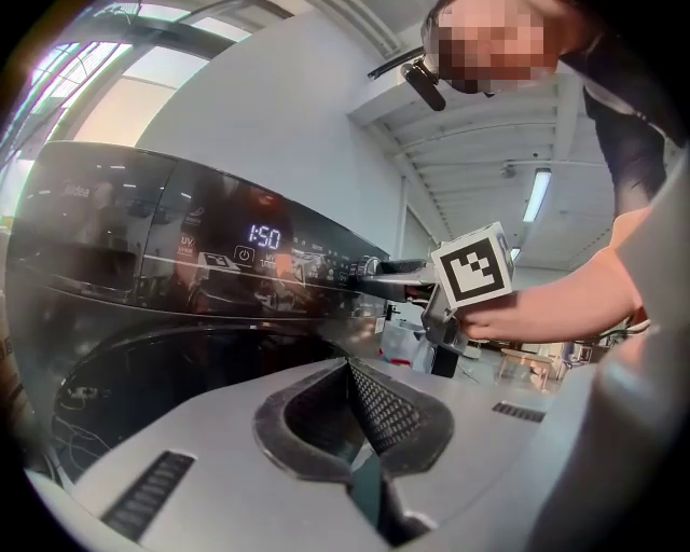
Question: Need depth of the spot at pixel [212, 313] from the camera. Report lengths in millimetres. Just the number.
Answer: 115

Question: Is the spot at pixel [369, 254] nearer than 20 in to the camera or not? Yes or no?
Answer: yes

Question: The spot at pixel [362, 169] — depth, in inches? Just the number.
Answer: 56.1

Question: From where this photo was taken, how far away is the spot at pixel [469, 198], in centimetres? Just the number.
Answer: 228.9

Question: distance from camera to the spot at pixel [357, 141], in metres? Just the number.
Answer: 1.338

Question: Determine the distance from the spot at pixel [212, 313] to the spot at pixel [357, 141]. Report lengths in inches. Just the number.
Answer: 73.5

